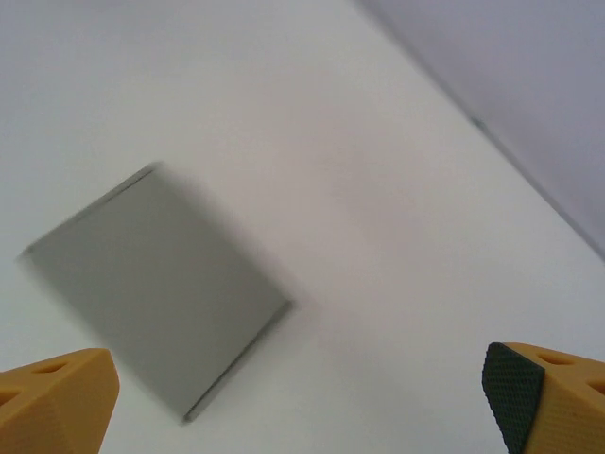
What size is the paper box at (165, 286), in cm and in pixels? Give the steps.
Physical span: about 16.3 cm
Endpoints: (86, 207), (239, 360)
Apparent span = sqrt((239 - 86)^2 + (360 - 207)^2) = 216 px
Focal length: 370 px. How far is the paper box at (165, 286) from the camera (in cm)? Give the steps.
Depth = focal length * physical span / apparent span = 370 * 16.3 / 216 = 27.9 cm
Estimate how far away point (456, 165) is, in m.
0.437
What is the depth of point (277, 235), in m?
0.323
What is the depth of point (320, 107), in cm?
39.6
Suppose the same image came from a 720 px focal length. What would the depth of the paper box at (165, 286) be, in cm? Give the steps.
Depth = focal length * physical span / apparent span = 720 * 16.3 / 216 = 54.3 cm
